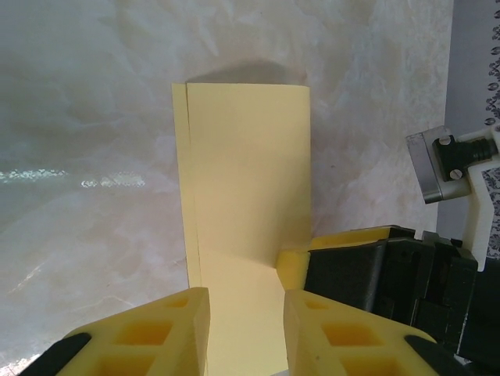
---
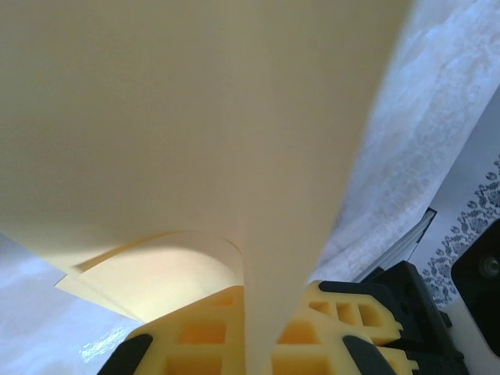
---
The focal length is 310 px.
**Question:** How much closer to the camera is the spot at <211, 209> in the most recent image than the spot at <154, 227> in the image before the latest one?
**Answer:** 3.3 centimeters

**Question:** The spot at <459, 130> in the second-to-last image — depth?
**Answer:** 55.6 centimeters

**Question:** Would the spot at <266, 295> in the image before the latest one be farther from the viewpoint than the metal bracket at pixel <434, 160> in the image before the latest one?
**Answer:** yes

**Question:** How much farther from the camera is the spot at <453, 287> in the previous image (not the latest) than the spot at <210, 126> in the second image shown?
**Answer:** 2.5 centimeters

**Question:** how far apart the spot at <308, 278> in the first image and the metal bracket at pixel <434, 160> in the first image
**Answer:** 8.6 centimeters

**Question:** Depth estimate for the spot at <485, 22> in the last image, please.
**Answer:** 23.4 centimeters

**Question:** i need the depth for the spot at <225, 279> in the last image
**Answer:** 15.7 centimeters

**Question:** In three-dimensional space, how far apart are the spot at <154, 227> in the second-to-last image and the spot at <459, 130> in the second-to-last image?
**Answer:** 60.7 centimeters

